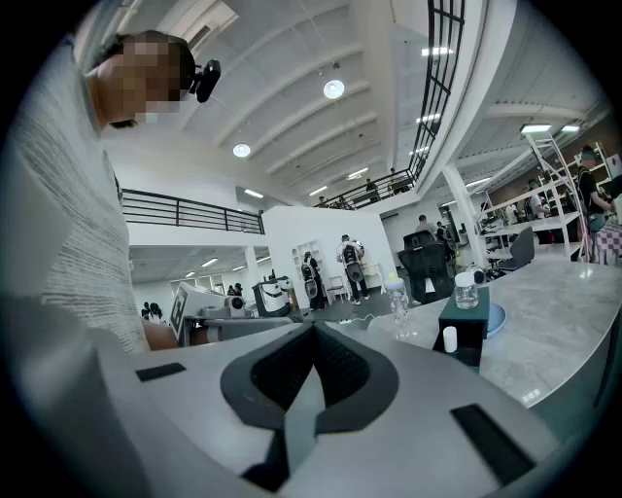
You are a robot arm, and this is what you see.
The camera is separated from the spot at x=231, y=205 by 4286 millimeters.
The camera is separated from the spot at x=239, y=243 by 4092 millimeters.
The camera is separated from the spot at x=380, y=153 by 5373 millimeters.
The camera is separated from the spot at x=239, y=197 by 4819 millimeters.
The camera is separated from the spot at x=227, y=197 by 4191 millimeters.
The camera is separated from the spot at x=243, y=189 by 4889 millimeters.
